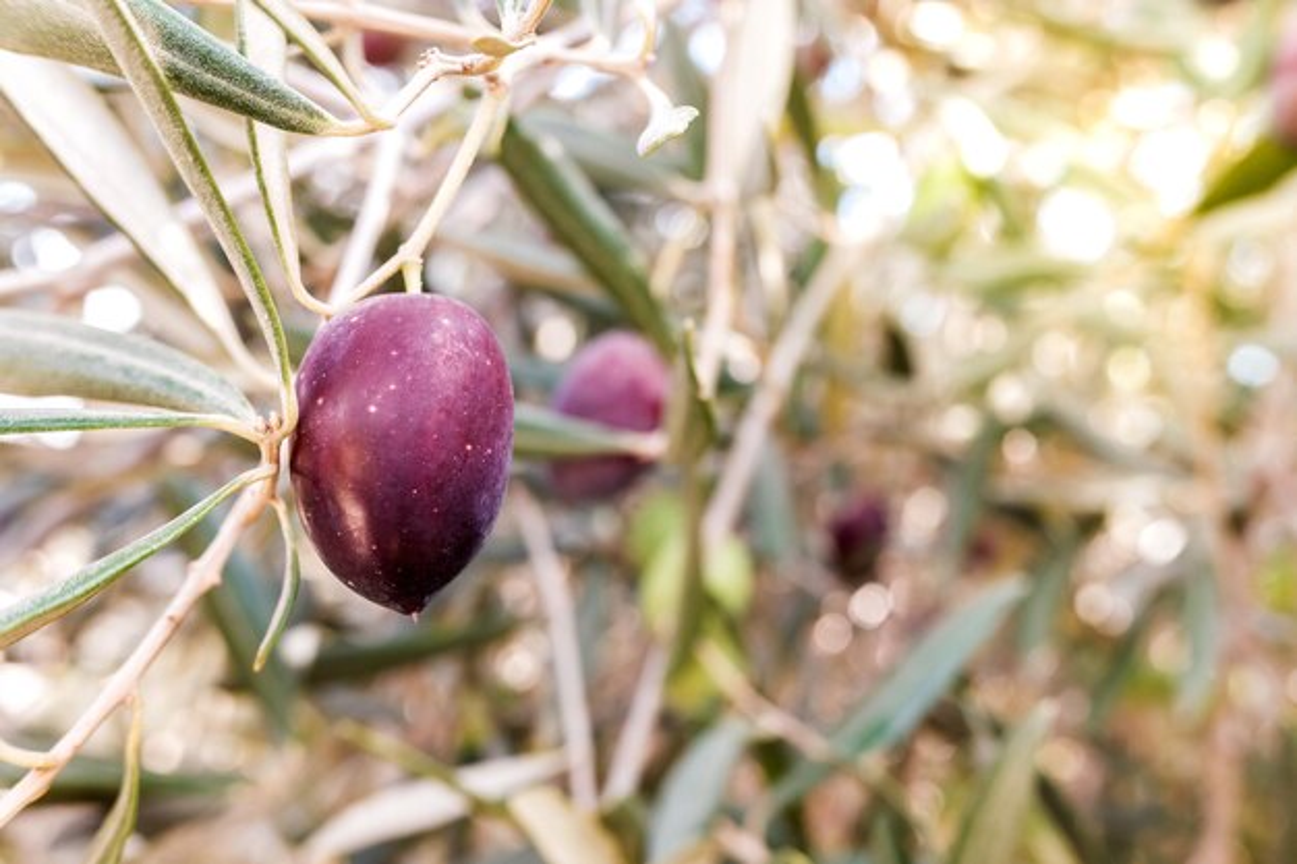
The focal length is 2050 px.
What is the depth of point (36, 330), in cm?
20.0
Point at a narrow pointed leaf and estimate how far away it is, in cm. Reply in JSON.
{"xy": [910, 686], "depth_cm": 30.9}
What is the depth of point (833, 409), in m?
0.411
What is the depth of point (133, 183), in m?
0.225
